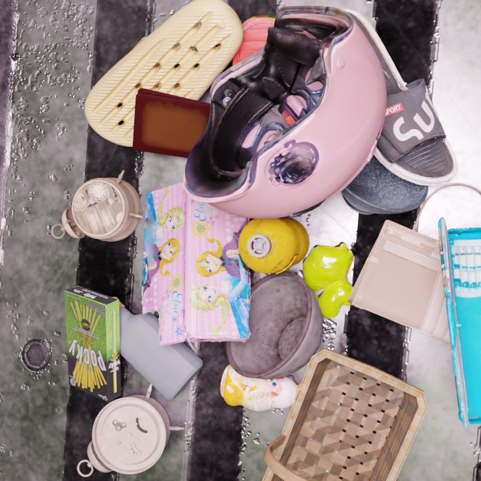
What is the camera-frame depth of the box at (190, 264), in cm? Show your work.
Edges: (182, 183), (182, 342)
Physical span across the view ≈ 20.9 cm
Apparent span = 342 - 183 = 159 px
Focal length ≈ 610 px
Depth = focal length * physical span / apparent span = 610 * 20.9 / 159 = 80.2 cm
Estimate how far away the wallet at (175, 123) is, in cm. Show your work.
Edges: (134, 113), (206, 125)
Physical span across the view ≈ 9.9 cm
Apparent span = sqrt((206 - 134)^2 + (125 - 113)^2) = 73 px
Depth = focal length * physical span / apparent span = 610 * 9.9 / 73 = 82.7 cm
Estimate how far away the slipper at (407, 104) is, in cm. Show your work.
Edges: (355, 11), (423, 186)
Physical span across the view ≈ 23.4 cm
Apparent span = sqrt((423 - 355)^2 + (186 - 11)^2) = 188 px
Depth = focal length * physical span / apparent span = 610 * 23.4 / 188 = 75.9 cm
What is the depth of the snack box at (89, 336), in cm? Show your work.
Edges: (92, 290), (94, 396)
Physical span across the view ≈ 14.8 cm
Apparent span = sqrt((94 - 92)^2 + (396 - 290)^2) = 106 px
Depth = focal length * physical span / apparent span = 610 * 14.8 / 106 = 85.2 cm
